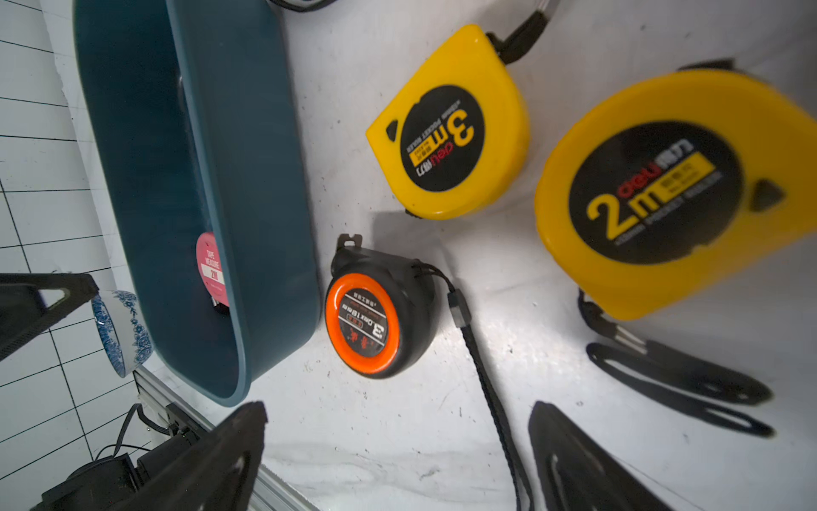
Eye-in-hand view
how far till the fingertips are even with the yellow tape measures at (447, 128)
Reply in plain English.
=> It's 0.050 meters.
How far off is the orange tape measure at (371, 323) from the fingertips in each gripper direction? Reply in plain English.
=> It needs 0.012 meters to the left, 0.004 meters up and 0.041 meters forward.
Should the end effector go left or right so it's aligned with the yellow tape measures at (447, 128)? Reply in plain English.
=> I'm going with right.
Using the camera on the wrist, should the hand be nudged up or down to point right at the yellow tape measures at (447, 128)? Reply in plain English.
=> I'd say up.
